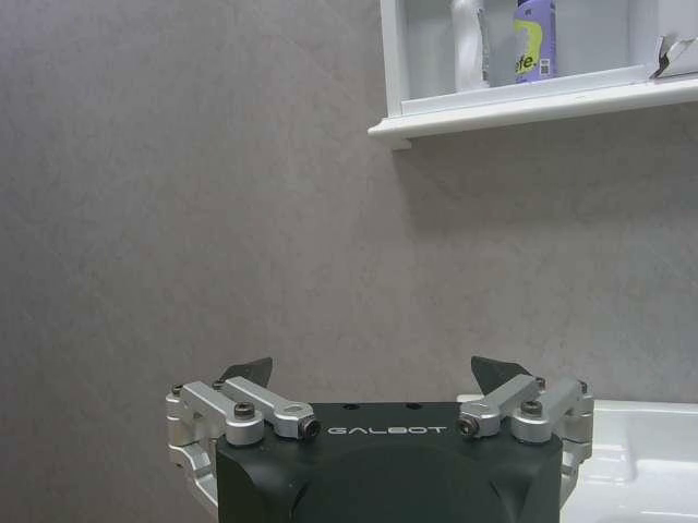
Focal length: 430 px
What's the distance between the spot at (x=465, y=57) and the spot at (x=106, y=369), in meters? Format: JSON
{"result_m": 0.850}
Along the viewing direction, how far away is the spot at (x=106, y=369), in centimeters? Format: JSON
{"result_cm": 85.6}
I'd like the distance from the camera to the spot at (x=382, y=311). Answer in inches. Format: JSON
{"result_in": 25.8}
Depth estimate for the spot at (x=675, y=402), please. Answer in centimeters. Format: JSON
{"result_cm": 55.4}
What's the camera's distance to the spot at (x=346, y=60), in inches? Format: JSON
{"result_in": 24.4}
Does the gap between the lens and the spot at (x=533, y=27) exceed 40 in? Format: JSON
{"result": false}
